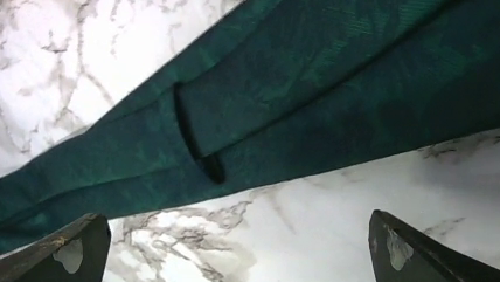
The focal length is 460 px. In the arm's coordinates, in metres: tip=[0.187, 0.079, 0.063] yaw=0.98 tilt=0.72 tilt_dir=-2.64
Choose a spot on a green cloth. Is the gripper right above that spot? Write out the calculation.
Green cloth: at (458, 9)
Going straight down, the gripper lands at: (304, 164)
Error right in the image ≈ 0.044 m
Error up in the image ≈ 0.066 m
Image right, in the arm's axes = (cos(yaw), sin(yaw)) = (cos(0.98), sin(0.98)) = (0.557, 0.830)
Image up, in the arm's axes = (-sin(yaw), cos(yaw)) = (-0.830, 0.557)
Move = error right × image right + error up × image up = 0.044 × (0.557, 0.830) + 0.066 × (-0.830, 0.557) = (-0.030, 0.073) m
Goal = tip + move = (0.187, 0.079) + (-0.030, 0.073) = (0.157, 0.152) m
Length of the move = √((-0.030)² + 0.073²) = 0.079 m
Lined up (within 0.02 m)? 0.079 ≥ 0.02, so no
